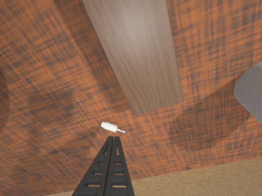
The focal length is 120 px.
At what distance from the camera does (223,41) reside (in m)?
0.117

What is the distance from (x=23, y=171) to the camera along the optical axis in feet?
0.800

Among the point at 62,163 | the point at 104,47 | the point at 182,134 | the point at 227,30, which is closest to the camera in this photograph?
the point at 104,47

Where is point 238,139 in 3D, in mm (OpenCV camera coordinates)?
(163, 63, 184)

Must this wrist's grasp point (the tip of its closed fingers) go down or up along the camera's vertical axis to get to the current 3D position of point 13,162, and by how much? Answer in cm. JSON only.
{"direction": "down", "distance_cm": 8.5}

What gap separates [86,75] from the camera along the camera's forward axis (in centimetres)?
13.8

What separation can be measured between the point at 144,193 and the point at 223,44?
2.444 metres

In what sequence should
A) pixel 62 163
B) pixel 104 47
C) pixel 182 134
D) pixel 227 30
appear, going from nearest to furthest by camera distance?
1. pixel 104 47
2. pixel 227 30
3. pixel 182 134
4. pixel 62 163

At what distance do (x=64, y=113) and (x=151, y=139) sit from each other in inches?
5.22

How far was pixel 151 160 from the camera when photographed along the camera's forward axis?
21.7 centimetres

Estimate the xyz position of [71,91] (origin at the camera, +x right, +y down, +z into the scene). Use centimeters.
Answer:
(-7.3, -0.8, 14.9)

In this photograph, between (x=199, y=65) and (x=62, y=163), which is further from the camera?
(x=62, y=163)

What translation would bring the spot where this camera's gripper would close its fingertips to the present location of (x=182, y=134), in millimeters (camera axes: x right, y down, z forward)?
(93, 18, 72)

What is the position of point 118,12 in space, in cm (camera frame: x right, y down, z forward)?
(-0.8, -5.3, 7.5)

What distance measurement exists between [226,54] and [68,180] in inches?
13.63

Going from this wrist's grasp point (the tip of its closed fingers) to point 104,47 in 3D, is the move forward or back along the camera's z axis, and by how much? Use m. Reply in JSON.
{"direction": "back", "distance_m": 0.025}

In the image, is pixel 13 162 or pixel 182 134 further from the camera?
pixel 13 162

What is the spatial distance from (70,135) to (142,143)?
0.114 meters

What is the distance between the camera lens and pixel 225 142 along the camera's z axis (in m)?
0.189

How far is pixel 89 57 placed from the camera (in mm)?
128

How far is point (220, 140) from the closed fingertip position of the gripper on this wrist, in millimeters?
173

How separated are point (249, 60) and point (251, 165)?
2.155 m

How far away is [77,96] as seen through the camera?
152 mm

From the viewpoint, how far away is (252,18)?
0.108 metres

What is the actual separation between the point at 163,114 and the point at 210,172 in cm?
202.2

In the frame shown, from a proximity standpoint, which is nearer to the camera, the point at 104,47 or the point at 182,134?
the point at 104,47

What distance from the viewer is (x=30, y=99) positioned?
6.17 inches
